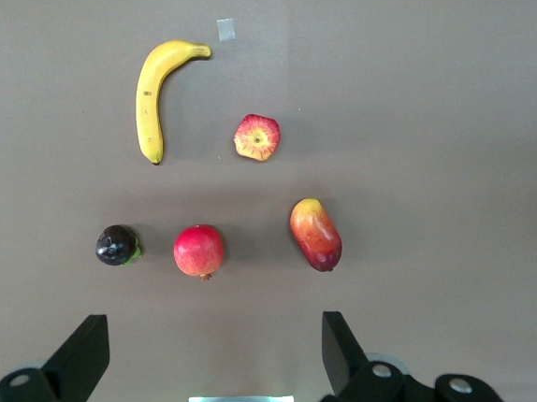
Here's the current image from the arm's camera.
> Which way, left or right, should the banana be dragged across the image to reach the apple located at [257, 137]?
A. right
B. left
A. right
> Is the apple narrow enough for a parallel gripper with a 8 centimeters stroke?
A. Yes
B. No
A. Yes
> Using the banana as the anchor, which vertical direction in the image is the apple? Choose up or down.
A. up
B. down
B. down
